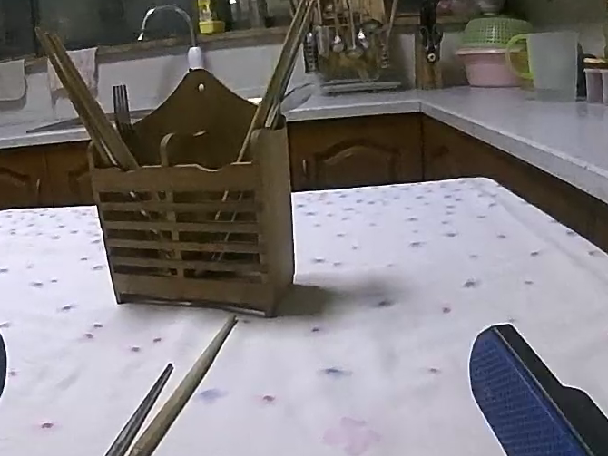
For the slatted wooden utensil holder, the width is 6.1 in.
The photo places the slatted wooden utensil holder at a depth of 16.2 in.
